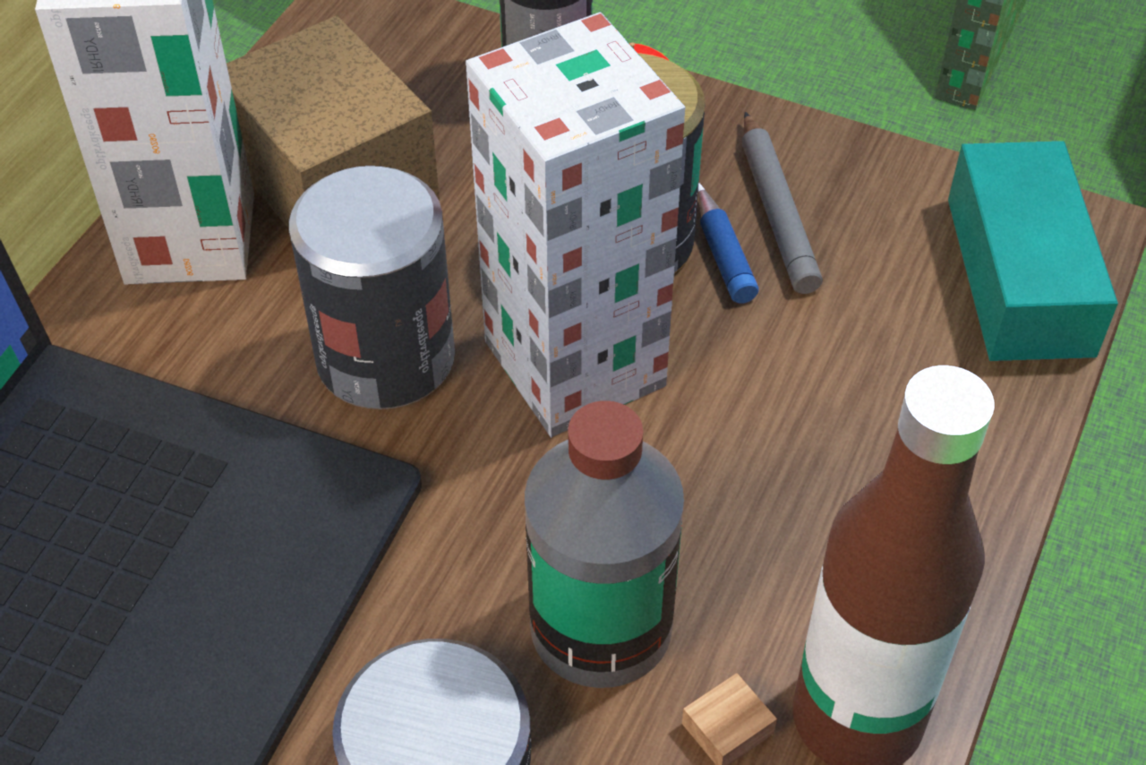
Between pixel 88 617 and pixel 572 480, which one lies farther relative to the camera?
pixel 88 617

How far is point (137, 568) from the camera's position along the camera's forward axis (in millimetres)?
773

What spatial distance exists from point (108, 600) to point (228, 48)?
184.4cm

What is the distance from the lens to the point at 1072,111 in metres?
2.383

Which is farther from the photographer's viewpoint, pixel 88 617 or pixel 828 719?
pixel 88 617

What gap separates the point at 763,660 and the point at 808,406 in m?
0.153

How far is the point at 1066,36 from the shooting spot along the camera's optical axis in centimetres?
249.0

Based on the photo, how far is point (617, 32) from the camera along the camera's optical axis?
736mm

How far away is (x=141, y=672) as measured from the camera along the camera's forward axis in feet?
2.427

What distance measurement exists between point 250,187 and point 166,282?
0.075 m

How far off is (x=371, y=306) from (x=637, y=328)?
13.2 centimetres

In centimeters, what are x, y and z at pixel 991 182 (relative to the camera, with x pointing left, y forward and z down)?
(-22.9, 88.9, -10.9)

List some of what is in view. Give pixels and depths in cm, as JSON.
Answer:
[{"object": "box", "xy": [576, 215], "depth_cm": 72.0}, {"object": "bottle", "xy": [897, 582], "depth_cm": 60.7}]

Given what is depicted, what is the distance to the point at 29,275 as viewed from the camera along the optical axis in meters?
1.302

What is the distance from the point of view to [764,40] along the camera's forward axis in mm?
2485

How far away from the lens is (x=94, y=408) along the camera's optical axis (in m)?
0.835

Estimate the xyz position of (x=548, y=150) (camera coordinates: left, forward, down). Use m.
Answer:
(0.010, 0.688, -0.098)

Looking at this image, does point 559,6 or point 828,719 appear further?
point 559,6
